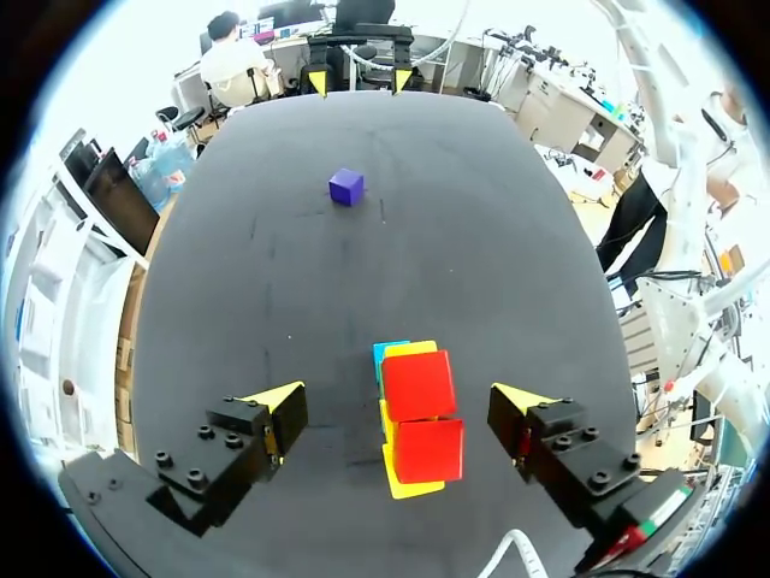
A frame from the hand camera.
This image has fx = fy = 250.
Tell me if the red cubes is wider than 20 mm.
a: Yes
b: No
a
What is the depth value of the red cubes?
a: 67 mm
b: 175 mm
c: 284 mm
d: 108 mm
d
